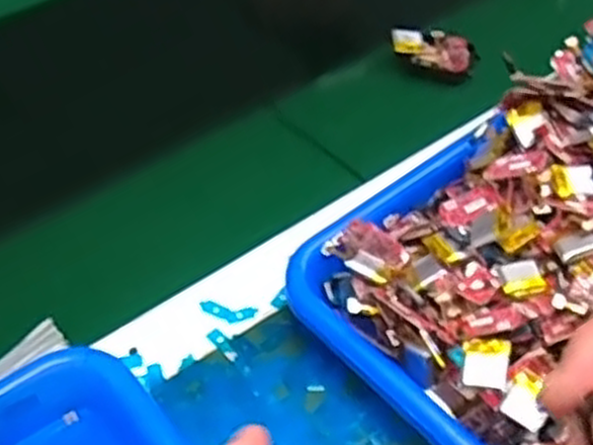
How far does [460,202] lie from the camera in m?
0.400

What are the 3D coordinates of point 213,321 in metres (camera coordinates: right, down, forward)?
(-0.043, 0.051, 0.411)

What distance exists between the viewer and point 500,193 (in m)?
0.391

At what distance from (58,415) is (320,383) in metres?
0.123

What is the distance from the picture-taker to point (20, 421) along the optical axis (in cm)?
36.0

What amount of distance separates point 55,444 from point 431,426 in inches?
6.71

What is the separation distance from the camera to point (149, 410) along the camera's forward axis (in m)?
0.350

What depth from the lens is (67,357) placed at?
36.8cm

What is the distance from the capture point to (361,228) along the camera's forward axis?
398mm

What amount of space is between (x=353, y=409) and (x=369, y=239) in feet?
0.275

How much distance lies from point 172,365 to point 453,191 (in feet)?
0.546

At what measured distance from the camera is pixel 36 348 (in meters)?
0.395

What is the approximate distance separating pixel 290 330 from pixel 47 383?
0.119 metres

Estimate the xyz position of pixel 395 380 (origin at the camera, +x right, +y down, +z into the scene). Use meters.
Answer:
(0.044, 0.070, 0.348)

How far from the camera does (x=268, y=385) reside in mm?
385

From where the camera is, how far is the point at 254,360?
39.6 cm

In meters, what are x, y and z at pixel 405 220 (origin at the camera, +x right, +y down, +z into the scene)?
(0.057, 0.000, 0.414)
